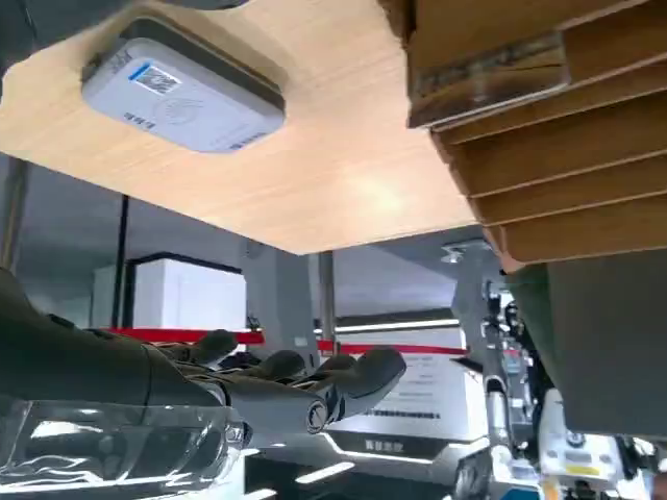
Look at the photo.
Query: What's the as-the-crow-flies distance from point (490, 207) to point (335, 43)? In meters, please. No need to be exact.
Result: That's roughly 0.15 meters.
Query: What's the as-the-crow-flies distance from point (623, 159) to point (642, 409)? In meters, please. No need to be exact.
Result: That's roughly 0.21 meters.
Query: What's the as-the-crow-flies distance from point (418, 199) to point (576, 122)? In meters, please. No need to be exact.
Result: That's roughly 0.35 meters.
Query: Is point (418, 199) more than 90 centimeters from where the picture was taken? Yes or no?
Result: no
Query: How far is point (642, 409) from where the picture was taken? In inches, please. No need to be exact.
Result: 13 inches, roughly.
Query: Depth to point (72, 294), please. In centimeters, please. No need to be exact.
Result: 380 centimeters, roughly.
